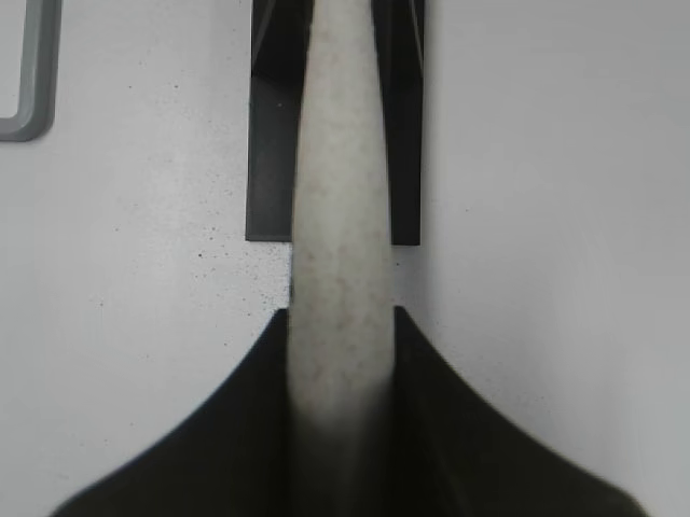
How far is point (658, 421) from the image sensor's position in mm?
246

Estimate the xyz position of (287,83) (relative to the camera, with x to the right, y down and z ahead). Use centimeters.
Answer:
(-2.7, -7.0, 23.9)

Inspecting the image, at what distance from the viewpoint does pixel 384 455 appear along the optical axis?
9.1cm

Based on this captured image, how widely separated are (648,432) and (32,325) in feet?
0.92

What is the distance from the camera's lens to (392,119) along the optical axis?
0.785ft

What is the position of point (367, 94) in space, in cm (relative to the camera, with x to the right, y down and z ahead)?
(0.4, -2.7, 9.9)

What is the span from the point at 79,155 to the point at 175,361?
101 millimetres

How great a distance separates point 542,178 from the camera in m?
0.25

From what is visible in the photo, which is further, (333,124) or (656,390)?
(656,390)

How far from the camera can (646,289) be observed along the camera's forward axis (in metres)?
0.25

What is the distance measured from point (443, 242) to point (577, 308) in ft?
0.23

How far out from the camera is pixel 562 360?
0.801 feet

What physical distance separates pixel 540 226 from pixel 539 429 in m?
0.09

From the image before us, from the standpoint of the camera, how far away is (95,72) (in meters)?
0.24

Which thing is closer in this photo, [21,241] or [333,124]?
[333,124]

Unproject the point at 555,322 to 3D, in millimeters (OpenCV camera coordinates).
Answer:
(96, 39, 244)

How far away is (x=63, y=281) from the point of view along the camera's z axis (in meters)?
0.23

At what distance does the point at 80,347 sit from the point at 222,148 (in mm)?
107

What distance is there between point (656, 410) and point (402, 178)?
6.25 inches

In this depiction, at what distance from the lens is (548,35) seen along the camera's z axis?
249 millimetres

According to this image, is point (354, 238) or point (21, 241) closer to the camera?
point (354, 238)
